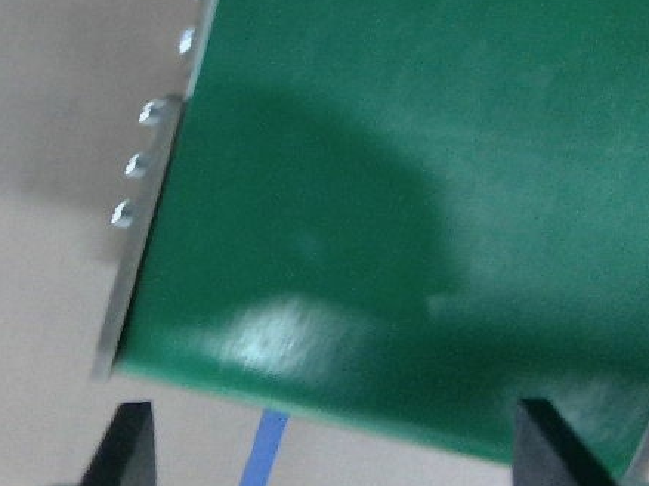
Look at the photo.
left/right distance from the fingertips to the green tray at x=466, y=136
From here, 3.5 cm right.
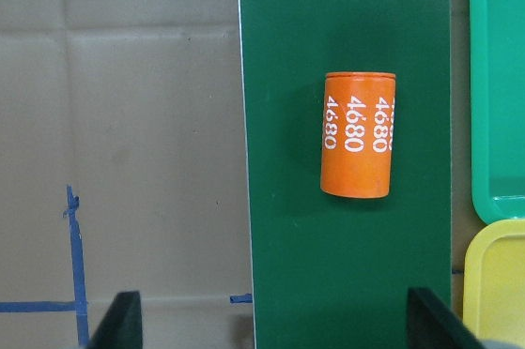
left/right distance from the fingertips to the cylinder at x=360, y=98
From here, 6.5 cm right.
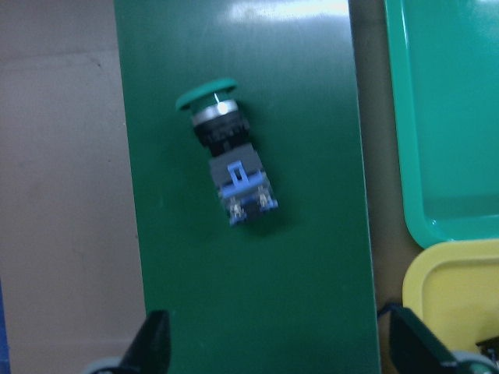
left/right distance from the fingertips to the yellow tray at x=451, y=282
From here, 15.3 cm right.
